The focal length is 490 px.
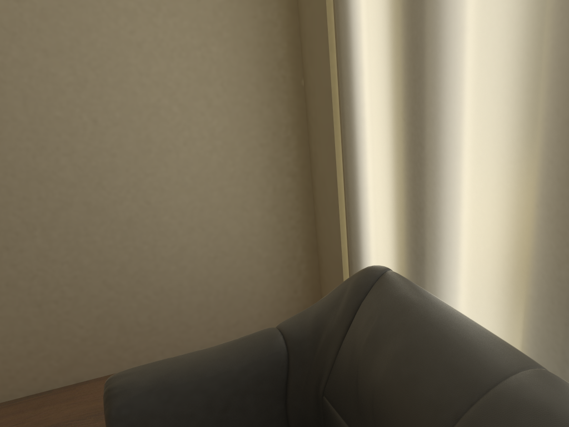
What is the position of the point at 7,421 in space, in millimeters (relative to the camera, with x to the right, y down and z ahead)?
(-1275, 958, 2268)

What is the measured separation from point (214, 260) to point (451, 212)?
4.70ft

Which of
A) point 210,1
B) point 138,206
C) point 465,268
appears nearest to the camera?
point 465,268

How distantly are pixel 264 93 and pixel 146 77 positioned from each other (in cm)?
54

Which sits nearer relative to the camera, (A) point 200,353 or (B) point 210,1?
(A) point 200,353

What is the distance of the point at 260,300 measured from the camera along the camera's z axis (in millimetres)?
2673

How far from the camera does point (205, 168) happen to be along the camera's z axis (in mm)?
2374

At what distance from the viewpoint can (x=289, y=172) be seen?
8.23 ft

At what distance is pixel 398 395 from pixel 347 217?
1.17 m

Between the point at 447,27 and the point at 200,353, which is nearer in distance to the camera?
the point at 447,27

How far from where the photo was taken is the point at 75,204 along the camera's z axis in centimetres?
224

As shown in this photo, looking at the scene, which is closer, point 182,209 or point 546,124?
point 546,124

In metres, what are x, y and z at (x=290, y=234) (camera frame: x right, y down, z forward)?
(0.03, 0.11, 2.61)

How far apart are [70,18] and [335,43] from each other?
1096 millimetres

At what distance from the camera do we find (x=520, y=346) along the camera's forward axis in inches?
47.6

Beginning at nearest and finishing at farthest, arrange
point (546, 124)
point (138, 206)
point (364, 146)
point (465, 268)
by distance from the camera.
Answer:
1. point (546, 124)
2. point (465, 268)
3. point (364, 146)
4. point (138, 206)

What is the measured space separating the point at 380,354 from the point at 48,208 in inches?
67.3

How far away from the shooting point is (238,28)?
2.24m

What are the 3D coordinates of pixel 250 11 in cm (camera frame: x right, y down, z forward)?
(-15, -91, 223)

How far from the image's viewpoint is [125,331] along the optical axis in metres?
2.49

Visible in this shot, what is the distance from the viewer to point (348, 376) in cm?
124

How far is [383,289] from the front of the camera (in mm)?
1329

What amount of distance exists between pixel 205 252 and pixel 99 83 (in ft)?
3.07
